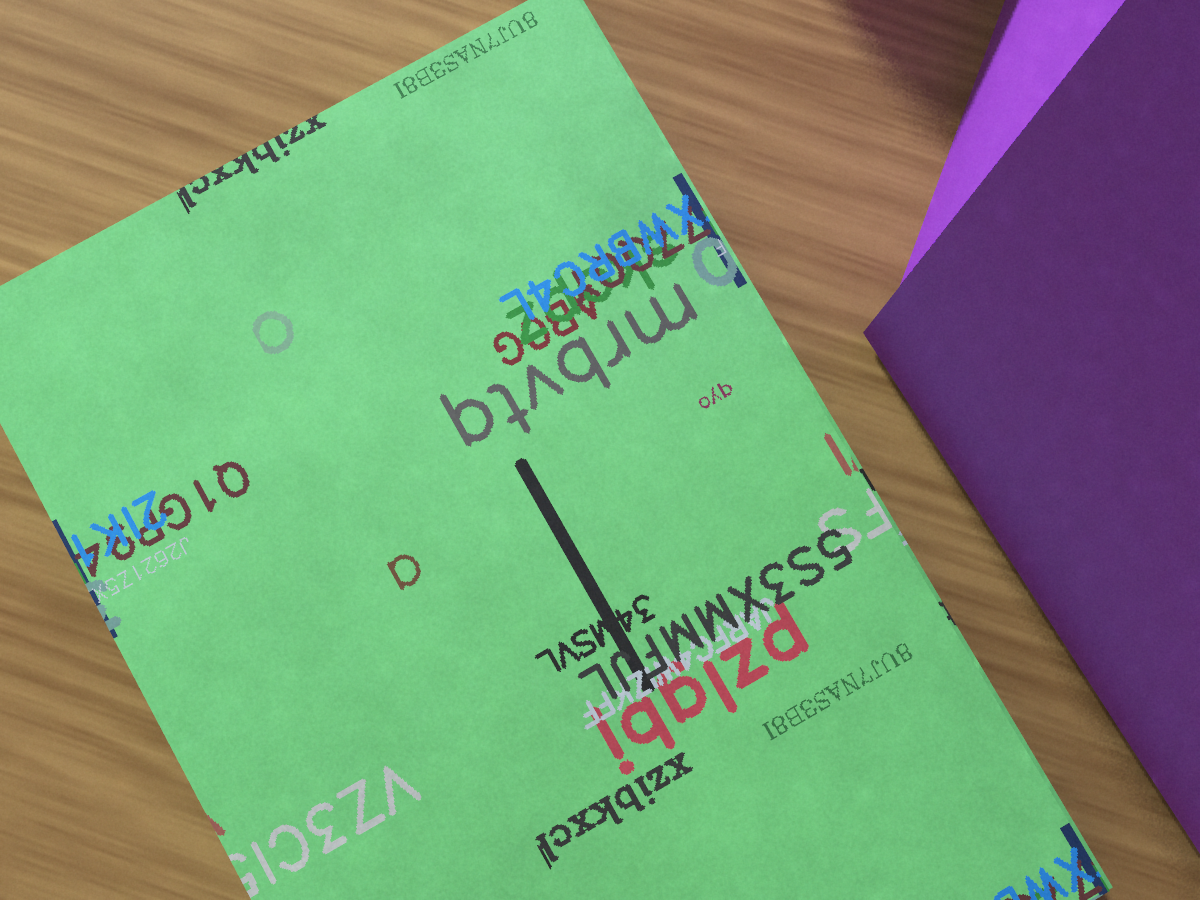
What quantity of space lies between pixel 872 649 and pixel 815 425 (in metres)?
0.042

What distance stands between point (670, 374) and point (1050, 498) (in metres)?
0.075

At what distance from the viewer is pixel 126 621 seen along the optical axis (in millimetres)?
295

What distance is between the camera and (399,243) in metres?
0.304

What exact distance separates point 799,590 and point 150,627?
11.9cm

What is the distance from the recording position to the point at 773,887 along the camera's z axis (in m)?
0.288

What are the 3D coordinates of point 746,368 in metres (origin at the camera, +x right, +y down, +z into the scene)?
(0.027, -0.015, 0.301)

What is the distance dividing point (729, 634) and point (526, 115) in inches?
4.15

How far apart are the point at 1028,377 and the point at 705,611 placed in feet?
0.267

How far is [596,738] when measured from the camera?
0.292m

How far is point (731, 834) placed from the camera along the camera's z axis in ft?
0.950

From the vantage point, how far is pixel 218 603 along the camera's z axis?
29.5 cm

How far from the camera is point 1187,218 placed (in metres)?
0.169

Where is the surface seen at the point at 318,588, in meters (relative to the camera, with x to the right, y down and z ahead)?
(-0.052, 0.025, 0.295)

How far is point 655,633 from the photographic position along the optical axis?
29.4 cm

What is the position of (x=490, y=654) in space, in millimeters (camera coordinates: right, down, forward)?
(-20, 37, 294)

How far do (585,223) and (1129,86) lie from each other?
151mm

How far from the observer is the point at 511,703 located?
0.293 metres
